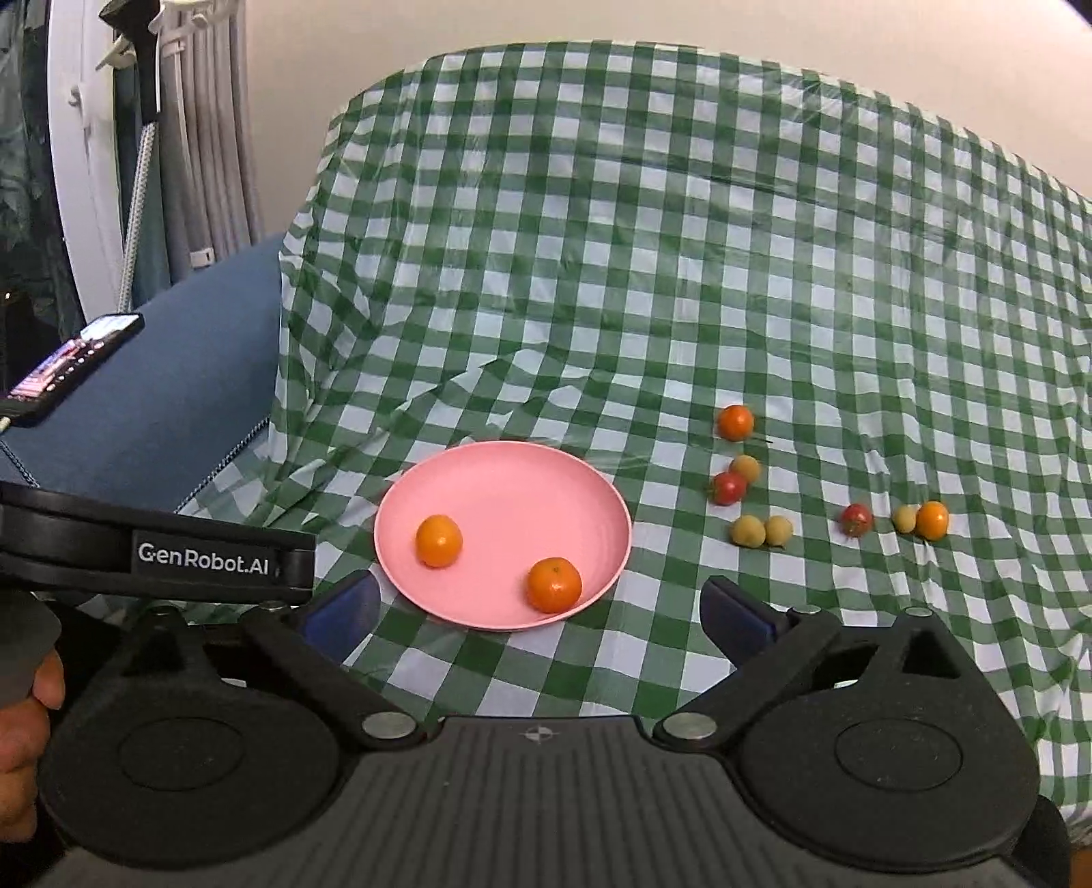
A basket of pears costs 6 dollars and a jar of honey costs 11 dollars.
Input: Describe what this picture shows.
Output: A black gripper faces a pink plate holding two orange round fruits, with more small round fruits scattered to the right on a green and white checked cloth.
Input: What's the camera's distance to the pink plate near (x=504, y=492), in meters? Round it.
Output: Looks like 0.44 m.
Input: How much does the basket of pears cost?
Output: The basket of pears costs 6 dollars.
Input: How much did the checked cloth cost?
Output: Can't tell from the photo.
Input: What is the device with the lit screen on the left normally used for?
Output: It is normally used for making calls, sending messages and using apps.
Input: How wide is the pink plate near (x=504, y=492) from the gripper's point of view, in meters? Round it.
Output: Looks like 0.20 m.
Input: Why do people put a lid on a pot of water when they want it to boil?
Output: A lid keeps the heat in, so the water boils faster.
